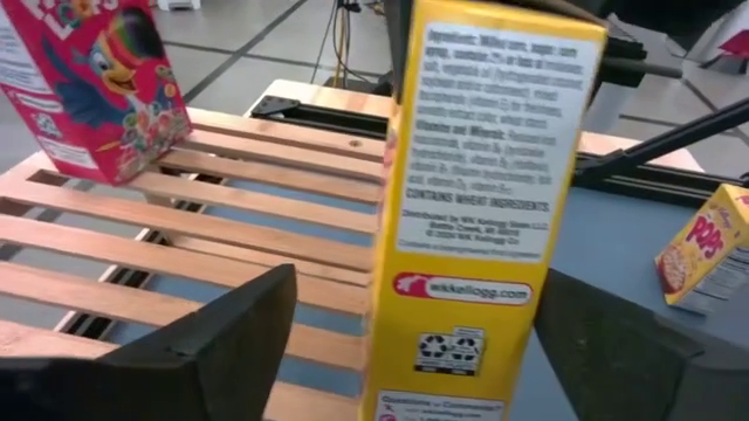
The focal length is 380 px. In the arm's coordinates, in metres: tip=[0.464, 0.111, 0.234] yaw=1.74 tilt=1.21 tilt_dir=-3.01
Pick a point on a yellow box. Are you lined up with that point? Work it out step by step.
Yellow box: at (703, 259)
Spot straight below the gripper: (412, 280)
Error right in the image ≈ 0.336 m
Error up in the image ≈ 0.188 m
Image right, in the arm's axes = (cos(yaw), sin(yaw)) = (cos(1.74), sin(1.74)) = (-0.168, 0.986)
Image up, in the arm's axes = (-sin(yaw), cos(yaw)) = (-0.986, -0.168)
Move = error right * image right + error up * image up = 0.336 * (-0.168, 0.986) + 0.188 * (-0.986, -0.168) = (-0.242, 0.300) m
New position = tip + move = (0.464, 0.111) + (-0.242, 0.300) = (0.222, 0.411) m
Distance to move = sqrt((-0.242)^2 + 0.300^2) = 0.385 m
Lined up (within 0.02 m)? 0.385 >= 0.02, so no
